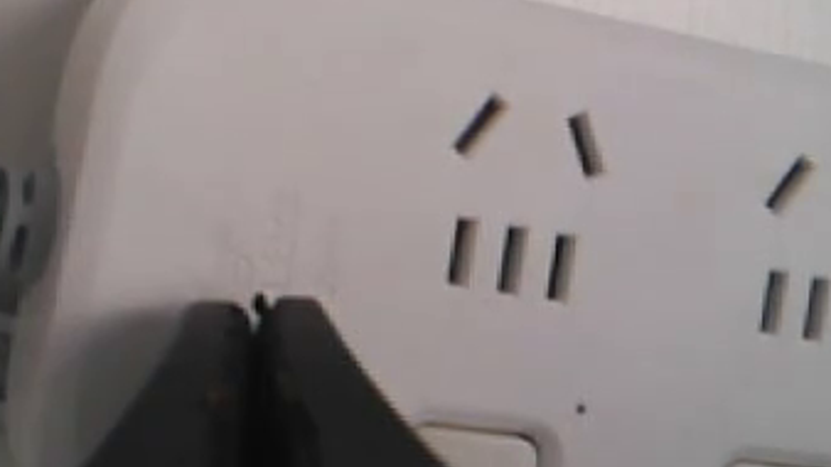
From the hand's current position, the power strip is to the right.
Only counting the approach direction, the power strip is forward of the fingertip plane by 2.4 cm.
From the hand camera's perspective, the power strip is offset from the gripper centerline by 0.3 cm up.
